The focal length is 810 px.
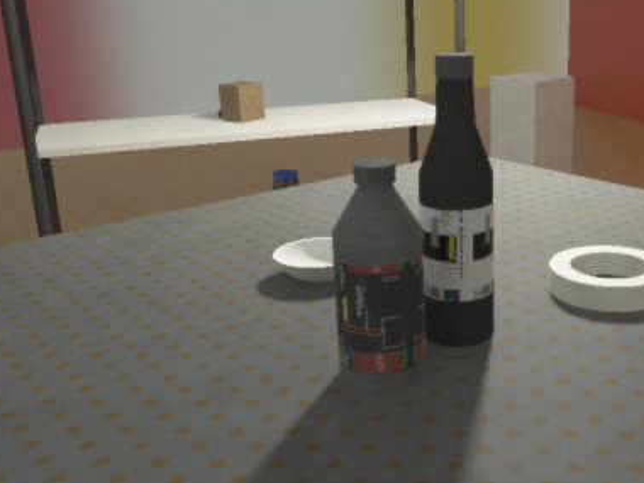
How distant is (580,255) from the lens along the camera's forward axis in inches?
30.19

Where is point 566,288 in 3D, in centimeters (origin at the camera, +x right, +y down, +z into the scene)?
(22.1, 4.4, 71.4)

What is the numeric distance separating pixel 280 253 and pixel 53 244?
30.1 centimetres

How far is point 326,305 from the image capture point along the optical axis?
75.6cm

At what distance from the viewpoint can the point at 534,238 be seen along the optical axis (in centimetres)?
90.2

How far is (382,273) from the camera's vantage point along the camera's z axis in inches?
22.16

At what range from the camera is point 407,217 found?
57.0 centimetres

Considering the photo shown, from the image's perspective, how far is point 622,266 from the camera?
2.516 feet

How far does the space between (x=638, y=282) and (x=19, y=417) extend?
49.8cm

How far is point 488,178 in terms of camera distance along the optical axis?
2.027 ft

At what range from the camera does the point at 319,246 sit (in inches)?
34.15

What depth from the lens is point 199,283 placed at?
0.835m

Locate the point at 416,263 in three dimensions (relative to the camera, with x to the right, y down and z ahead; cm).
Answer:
(6.6, 1.6, 57.4)

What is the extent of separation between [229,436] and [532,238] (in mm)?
476

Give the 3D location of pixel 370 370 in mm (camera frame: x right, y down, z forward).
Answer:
(35, 92, 587)

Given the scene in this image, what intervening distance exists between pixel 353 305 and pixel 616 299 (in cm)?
25.9
